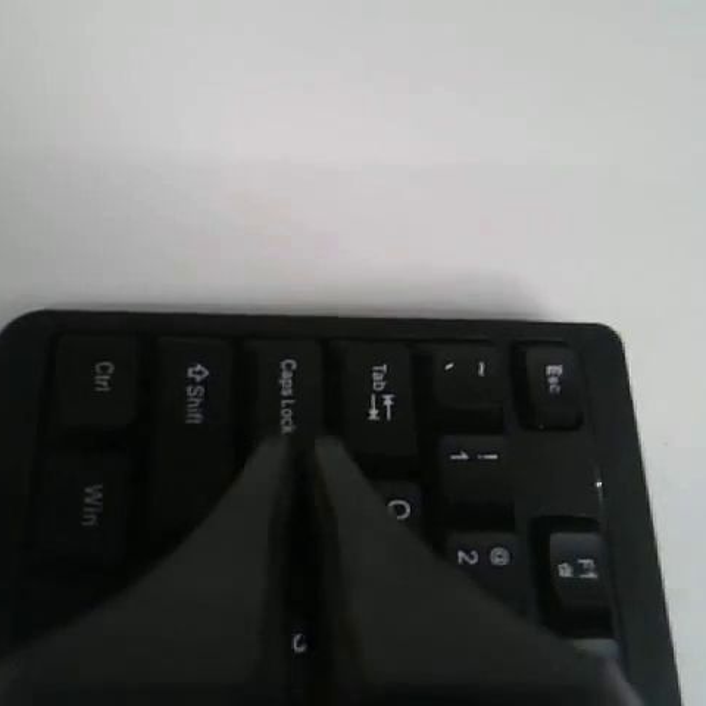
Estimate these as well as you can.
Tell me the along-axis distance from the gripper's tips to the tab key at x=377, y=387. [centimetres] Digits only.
3.5

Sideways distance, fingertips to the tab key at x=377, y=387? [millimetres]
17 to the right

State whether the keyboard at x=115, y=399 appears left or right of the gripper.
left

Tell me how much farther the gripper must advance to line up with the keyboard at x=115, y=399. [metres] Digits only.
0.030

